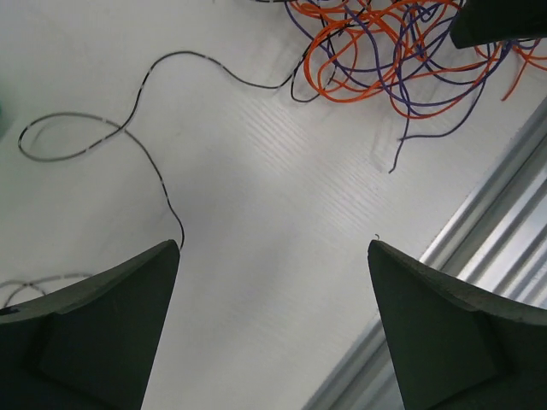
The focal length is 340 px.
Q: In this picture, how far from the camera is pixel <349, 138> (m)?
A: 0.264 m from the camera.
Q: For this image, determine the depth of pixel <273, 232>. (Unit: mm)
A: About 273 mm.
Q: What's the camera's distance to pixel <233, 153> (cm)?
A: 26.1 cm or so.
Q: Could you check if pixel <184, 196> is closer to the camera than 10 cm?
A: no
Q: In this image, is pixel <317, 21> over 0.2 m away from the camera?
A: yes
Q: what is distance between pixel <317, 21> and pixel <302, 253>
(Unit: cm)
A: Approximately 18.0 cm.
